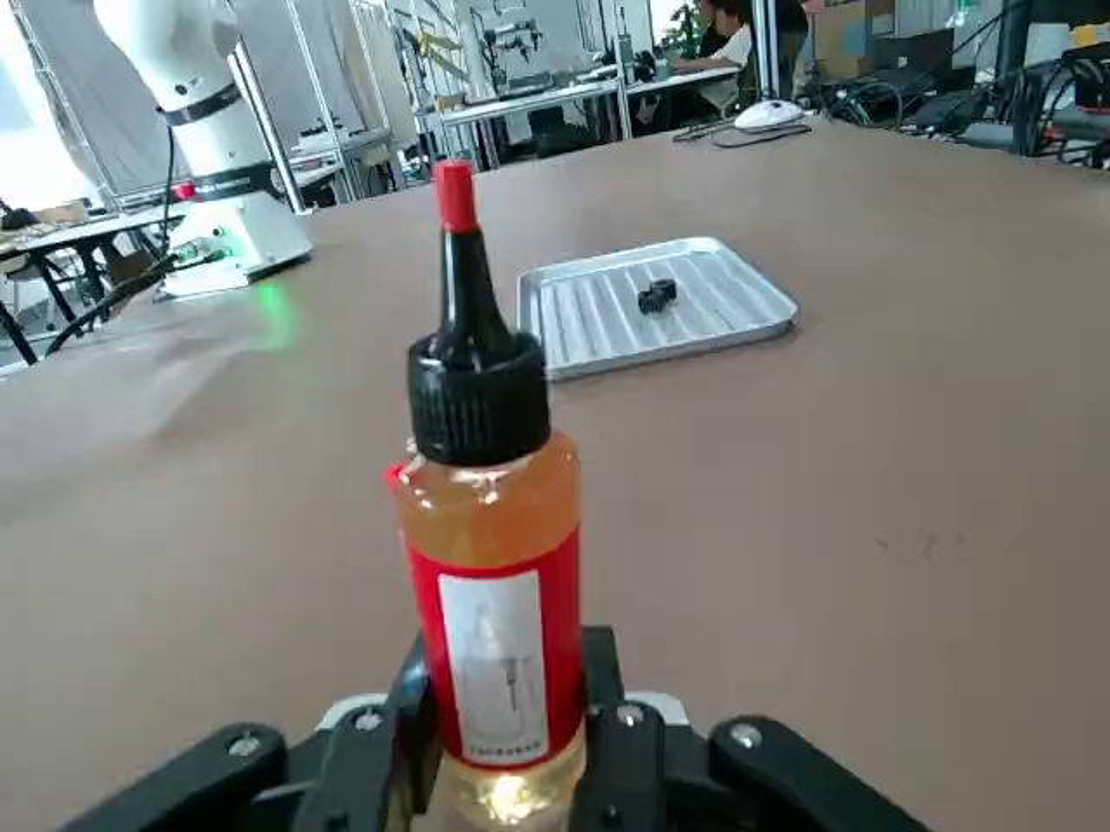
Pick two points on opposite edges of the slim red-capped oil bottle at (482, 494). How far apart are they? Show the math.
Real span ≈ 3.0 cm
Edges: (396, 497), (578, 492)
Apparent span = √((578 - 396)² + (497 - 492)²) = 182 px
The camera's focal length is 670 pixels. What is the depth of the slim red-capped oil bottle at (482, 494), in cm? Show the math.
Distance from the camera = focal length × real span / apparent span = 670 × 3.0 / 182 = 11.0 cm
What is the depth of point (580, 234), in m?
0.837
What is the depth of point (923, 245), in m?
0.567
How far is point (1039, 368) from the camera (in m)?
0.362
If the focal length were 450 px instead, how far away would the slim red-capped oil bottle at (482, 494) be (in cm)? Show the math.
Distance from the camera = focal length × real span / apparent span = 450 × 3.0 / 182 = 7.4 cm
